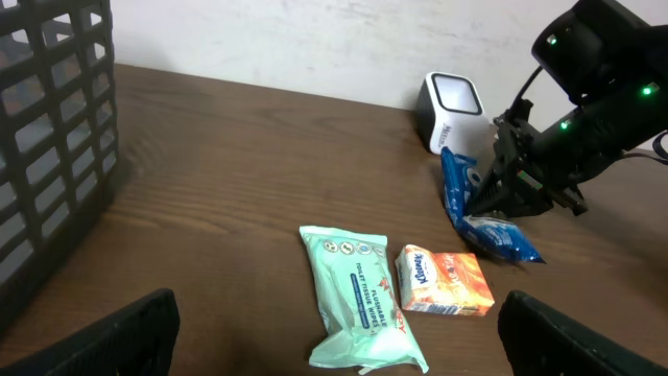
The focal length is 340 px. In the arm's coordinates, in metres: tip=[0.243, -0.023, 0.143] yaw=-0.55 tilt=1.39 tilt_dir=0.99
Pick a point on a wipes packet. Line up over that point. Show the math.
Wipes packet: pixel (370, 341)
Where the gripper would land: below the picture
Gap right in the picture ≈ 0.051 m
Gap up in the picture ≈ 0.066 m
Picture right, in the arm's axes = (cos(yaw), sin(yaw)) = (cos(-0.55), sin(-0.55)) = (0.853, -0.523)
Picture up, in the arm's axes = (-sin(yaw), cos(yaw)) = (0.523, 0.853)
Move = gap right * picture right + gap up * picture up = 0.051 * (0.853, -0.523) + 0.066 * (0.523, 0.853) = (0.078, 0.030) m
Target = tip + move = (0.243, -0.023) + (0.078, 0.030) = (0.321, 0.007) m
Length of the move = sqrt(0.078^2 + 0.030^2) = 0.084 m
Lined up before moving (within 0.02 m)? 0.084 >= 0.02, so no
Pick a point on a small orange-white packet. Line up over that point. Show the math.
Small orange-white packet: pixel (444, 287)
Where the gripper would land: below the picture
Gap right in the picture ≈ 0.117 m
Gap up in the picture ≈ 0.117 m
Picture right, in the arm's axes = (cos(yaw), sin(yaw)) = (cos(-0.55), sin(-0.55)) = (0.853, -0.523)
Picture up, in the arm's axes = (-sin(yaw), cos(yaw)) = (0.523, 0.853)
Move = gap right * picture right + gap up * picture up = 0.117 * (0.853, -0.523) + 0.117 * (0.523, 0.853) = (0.161, 0.039) m
Target = tip + move = (0.243, -0.023) + (0.161, 0.039) = (0.404, 0.016) m
Length of the move = sqrt(0.161^2 + 0.039^2) = 0.166 m
Lined up before moving (within 0.02 m)? 0.166 >= 0.02, so no
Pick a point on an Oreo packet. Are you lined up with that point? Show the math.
Oreo packet: pixel (495, 235)
Where the gripper would land: below the picture
Gap right in the picture ≈ 0.188 m
Gap up in the picture ≈ 0.189 m
Picture right, in the arm's axes = (cos(yaw), sin(yaw)) = (cos(-0.55), sin(-0.55)) = (0.853, -0.523)
Picture up, in the arm's axes = (-sin(yaw), cos(yaw)) = (0.523, 0.853)
Move = gap right * picture right + gap up * picture up = 0.188 * (0.853, -0.523) + 0.189 * (0.523, 0.853) = (0.259, 0.063) m
Target = tip + move = (0.243, -0.023) + (0.259, 0.063) = (0.502, 0.040) m
Length of the move = sqrt(0.259^2 + 0.063^2) = 0.267 m
Lined up (within 0.02 m)? 0.267 >= 0.02, so no
